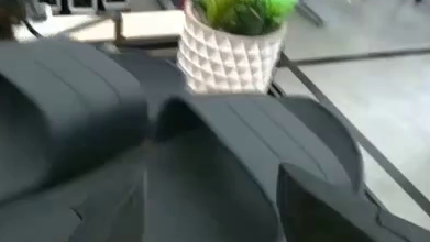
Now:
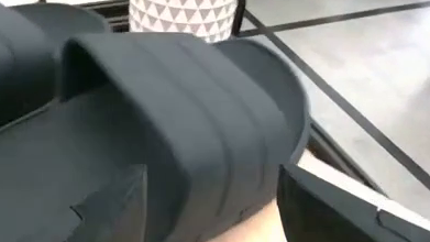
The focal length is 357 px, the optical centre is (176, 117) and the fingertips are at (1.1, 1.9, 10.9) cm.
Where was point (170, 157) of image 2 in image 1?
[264, 198]
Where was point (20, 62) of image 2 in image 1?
[124, 107]
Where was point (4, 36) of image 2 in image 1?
[112, 86]
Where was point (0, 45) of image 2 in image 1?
[111, 94]
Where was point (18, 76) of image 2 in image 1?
[122, 119]
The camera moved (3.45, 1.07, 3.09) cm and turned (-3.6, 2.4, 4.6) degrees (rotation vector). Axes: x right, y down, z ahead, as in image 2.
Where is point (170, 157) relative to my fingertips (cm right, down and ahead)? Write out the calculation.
Match in image 1: (264, 198)
Lens distortion: small
Without the rotation = (264, 198) rotated by (3.6, -2.4, -4.6) degrees = (253, 168)
Shift in x = 253 - 170 = 83 px
Pixels from centre = 253 - 176 = 77 px
Depth = (focal length · move right - pixels from centre · move ahead) / shift = (357 · 3.45 - 77 · 3.09) / 83 = (1231.65 - 237.93) / 83 = 993.72 / 83 = 12.0 cm
Right of the camera = (x - centre x) · depth / focal length = (170 - 176) · 12.0 / 357 = -0.2 cm
Down from the camera = (y - centre y) · depth / focal length = (157 - 117) · 12.0 / 357 = 1.3 cm
From the fingertips = (right, down, depth) - fingertips = (-0.2, 1.3, 12.0) - (1.1, 1.9, 10.9) = (-1.3, -0.6, 1.1) cm
Would the fingertips close on that exact spot? maybe
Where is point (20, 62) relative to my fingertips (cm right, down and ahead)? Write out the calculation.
Match in image 1: (124, 107)
Lens distortion: small
Without the rotation = (124, 107) rotated by (3.6, -2.4, -4.6) degrees = (107, 89)
Shift in x = 107 - 20 = 87 px
Pixels from centre = 107 - 176 = -69 px
Depth = (focal length · move right - pixels from centre · move ahead) / shift = (357 · 3.45 - (-69) · 3.09) / 87 = (1231.65 - (-213.21)) / 87 = 1444.86 / 87 = 16.6 cm
Right of the camera = (x - centre x) · depth / focal length = (20 - 176) · 16.6 / 357 = -7.3 cm
Down from the camera = (y - centre y) · depth / focal length = (62 - 117) · 16.6 / 357 = -2.6 cm
From the fingertips = (right, down, depth) - fingertips = (-7.3, -2.6, 16.6) - (1.1, 1.9, 10.9) = (-8.4, -4.5, 5.7) cm
Would the fingertips close on that exact spot? no
